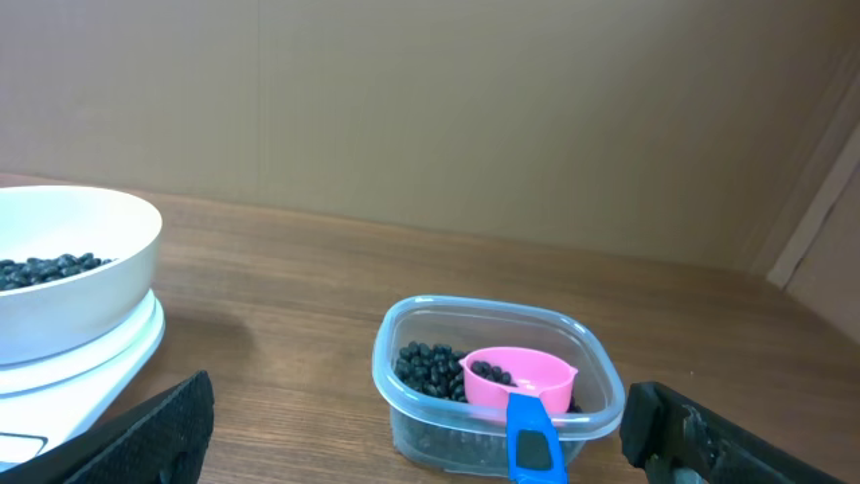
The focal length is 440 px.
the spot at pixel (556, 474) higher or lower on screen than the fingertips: lower
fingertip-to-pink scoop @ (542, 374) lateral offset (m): right: 0.083
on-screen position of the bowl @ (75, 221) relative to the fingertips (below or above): above
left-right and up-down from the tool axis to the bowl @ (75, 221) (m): left: 0.292, down: 0.062
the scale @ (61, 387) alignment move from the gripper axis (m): left: 0.231, down: 0.127
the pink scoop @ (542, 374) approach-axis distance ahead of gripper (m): 0.173
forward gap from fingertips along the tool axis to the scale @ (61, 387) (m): 0.136
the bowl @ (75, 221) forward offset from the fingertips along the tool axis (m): 0.259
